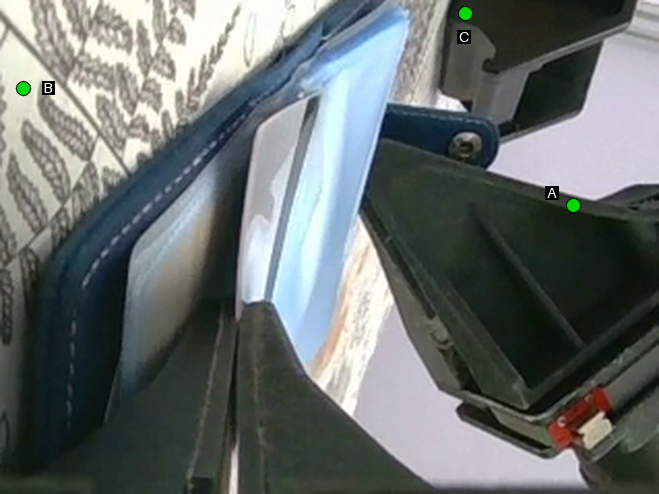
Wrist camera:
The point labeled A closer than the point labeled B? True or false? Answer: false
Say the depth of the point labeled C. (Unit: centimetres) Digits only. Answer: 42
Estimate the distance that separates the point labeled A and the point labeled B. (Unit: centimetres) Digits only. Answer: 21
